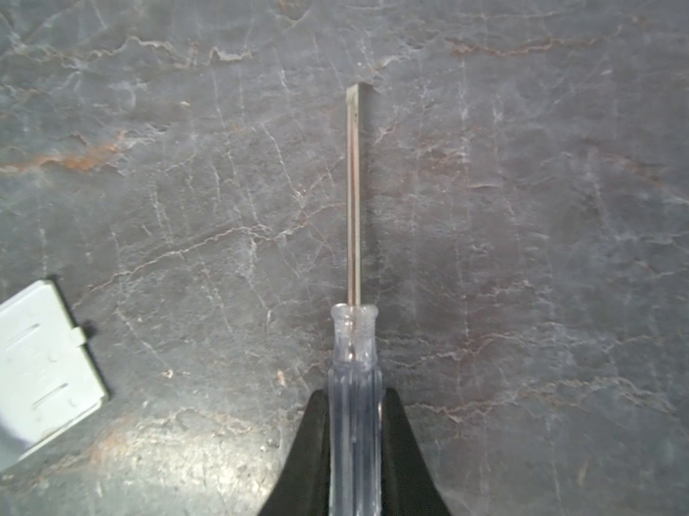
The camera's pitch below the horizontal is 85 degrees.
